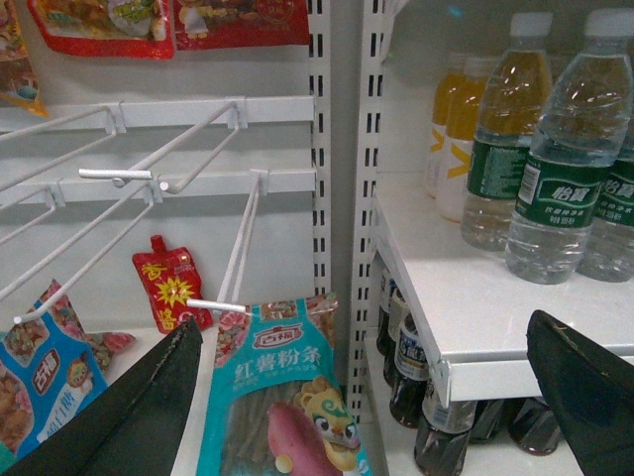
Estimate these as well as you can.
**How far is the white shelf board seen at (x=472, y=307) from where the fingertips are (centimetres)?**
27.8 centimetres in a straight line.

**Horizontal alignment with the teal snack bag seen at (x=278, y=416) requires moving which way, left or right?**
Should be left.

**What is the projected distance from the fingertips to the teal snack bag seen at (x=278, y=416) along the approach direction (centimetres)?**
It's 23.0 centimetres.

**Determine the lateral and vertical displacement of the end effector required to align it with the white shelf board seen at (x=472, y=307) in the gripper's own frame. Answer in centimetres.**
It's 12.1 centimetres to the right and 15.3 centimetres down.

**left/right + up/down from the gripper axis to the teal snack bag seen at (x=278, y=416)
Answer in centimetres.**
The alignment correction needed for the teal snack bag seen at (x=278, y=416) in gripper coordinates is 6.3 centimetres to the left and 34.3 centimetres down.

